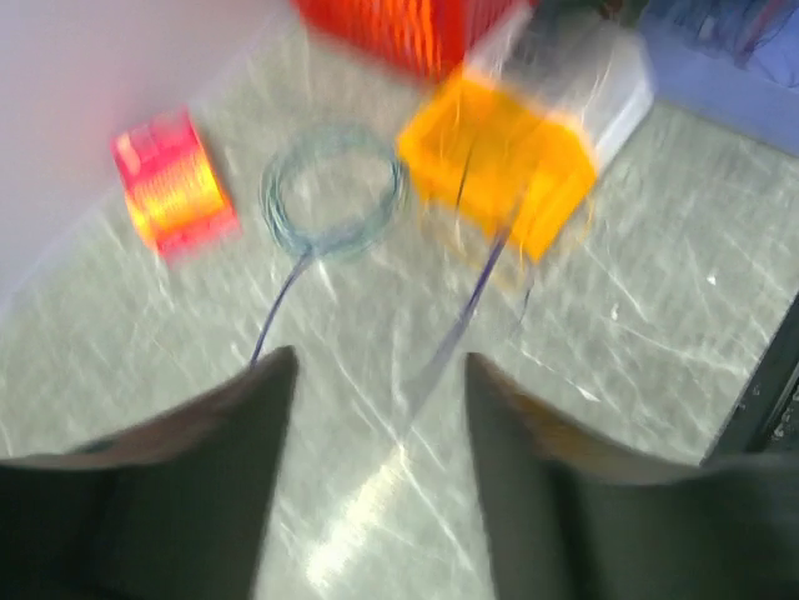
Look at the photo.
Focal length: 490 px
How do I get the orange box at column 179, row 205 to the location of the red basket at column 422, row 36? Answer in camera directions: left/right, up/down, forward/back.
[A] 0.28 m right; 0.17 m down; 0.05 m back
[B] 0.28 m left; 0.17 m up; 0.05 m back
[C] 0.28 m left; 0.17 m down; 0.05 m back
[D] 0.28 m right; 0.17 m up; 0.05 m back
D
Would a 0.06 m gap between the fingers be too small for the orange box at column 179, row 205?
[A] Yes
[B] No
A
